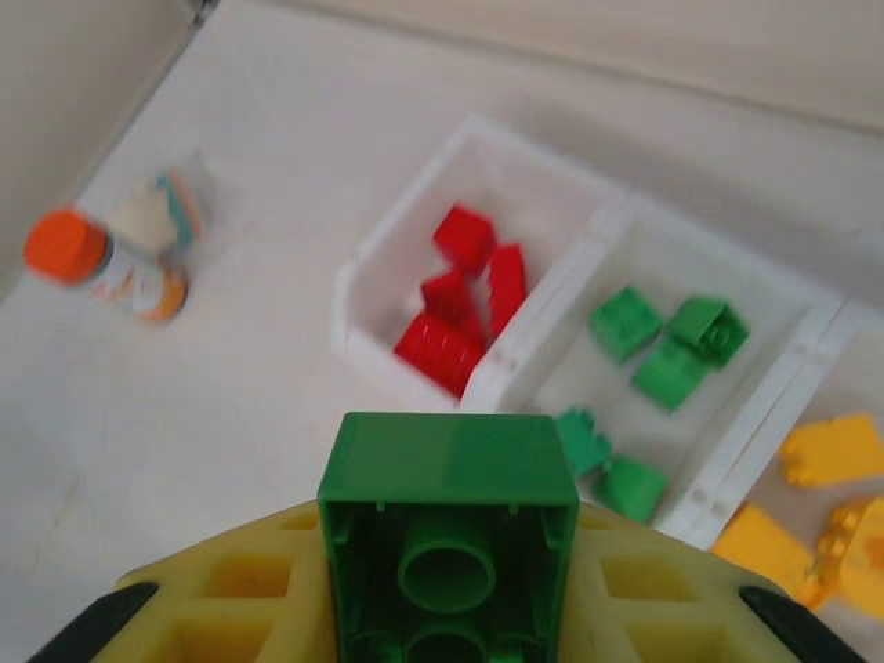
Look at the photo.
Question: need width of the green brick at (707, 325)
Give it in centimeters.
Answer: About 4.2 cm across.

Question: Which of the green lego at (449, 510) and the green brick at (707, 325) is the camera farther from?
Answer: It would be the green brick.

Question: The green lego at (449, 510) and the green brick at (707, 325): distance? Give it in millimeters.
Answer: Just about 298 mm.

